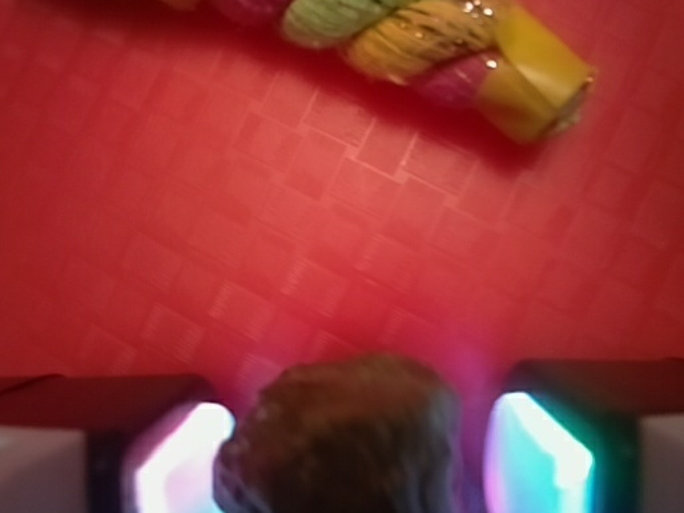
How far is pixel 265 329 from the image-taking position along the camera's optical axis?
69 mm

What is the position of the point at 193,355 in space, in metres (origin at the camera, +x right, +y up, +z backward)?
(-0.023, -0.016, -0.069)

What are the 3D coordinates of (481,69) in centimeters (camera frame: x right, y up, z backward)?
(1.8, 2.3, -5.4)

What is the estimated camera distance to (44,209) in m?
0.070

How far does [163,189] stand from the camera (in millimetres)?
69

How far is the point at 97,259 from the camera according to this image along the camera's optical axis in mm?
69

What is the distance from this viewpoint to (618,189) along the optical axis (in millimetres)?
66

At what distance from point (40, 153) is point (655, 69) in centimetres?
10.3

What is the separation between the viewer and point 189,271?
0.069m

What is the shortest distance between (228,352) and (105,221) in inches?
1.14

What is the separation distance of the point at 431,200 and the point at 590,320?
0.101 ft

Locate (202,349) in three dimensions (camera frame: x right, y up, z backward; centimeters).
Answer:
(-2.2, -1.5, -6.9)

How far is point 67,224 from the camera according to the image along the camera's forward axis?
0.070m

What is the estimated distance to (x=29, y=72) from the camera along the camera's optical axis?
0.072 metres

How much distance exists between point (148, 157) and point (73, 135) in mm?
15

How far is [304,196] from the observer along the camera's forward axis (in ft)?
0.223

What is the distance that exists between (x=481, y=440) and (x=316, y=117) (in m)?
0.056
